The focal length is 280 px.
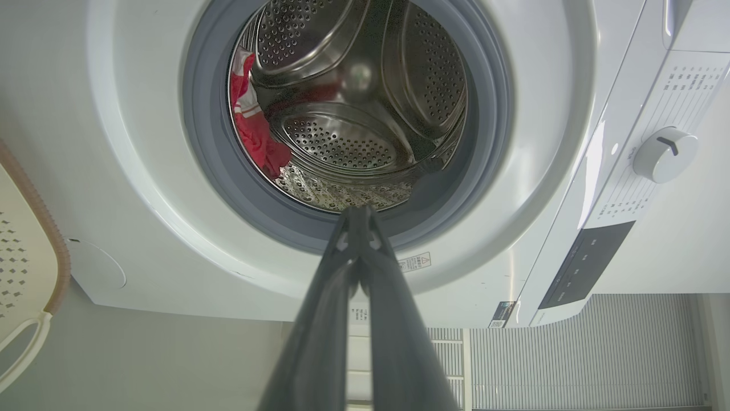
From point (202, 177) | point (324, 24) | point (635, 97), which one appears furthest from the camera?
point (324, 24)

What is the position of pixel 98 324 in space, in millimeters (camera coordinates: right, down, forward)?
(-503, 239, 516)

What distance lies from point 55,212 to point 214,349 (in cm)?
71.3

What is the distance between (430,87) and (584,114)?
15.10 inches

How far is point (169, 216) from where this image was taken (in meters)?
0.360

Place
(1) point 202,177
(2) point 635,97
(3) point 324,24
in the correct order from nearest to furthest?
1. (2) point 635,97
2. (1) point 202,177
3. (3) point 324,24

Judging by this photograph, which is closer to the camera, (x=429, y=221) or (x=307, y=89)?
(x=429, y=221)

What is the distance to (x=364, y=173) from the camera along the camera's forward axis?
2.515 feet

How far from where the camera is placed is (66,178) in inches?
12.98

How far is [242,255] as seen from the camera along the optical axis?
407mm

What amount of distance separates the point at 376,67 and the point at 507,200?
0.424 metres

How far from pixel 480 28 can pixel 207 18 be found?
0.246m

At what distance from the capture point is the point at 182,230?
0.371 metres

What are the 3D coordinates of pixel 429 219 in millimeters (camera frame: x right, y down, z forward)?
(83, 27, 357)

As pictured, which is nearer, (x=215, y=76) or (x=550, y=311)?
(x=215, y=76)

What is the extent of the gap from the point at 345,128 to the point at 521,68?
0.488 metres

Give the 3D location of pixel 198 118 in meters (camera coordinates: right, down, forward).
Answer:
(-0.179, -0.087, 0.303)

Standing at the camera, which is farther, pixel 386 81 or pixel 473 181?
pixel 386 81

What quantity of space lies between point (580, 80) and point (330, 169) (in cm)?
58.2

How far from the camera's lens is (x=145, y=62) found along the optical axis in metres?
0.275

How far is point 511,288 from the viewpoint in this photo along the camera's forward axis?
1.286 feet

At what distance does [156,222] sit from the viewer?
1.172 ft

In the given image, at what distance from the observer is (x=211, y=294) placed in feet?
1.412
